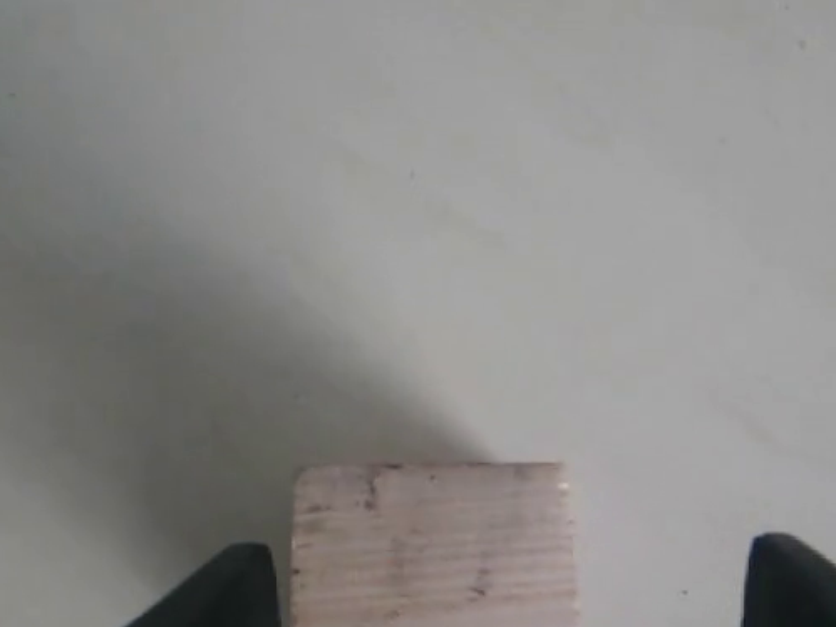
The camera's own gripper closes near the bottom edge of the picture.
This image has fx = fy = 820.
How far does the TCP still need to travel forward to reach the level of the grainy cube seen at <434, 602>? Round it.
2 cm.
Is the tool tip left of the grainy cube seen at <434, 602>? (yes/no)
No.
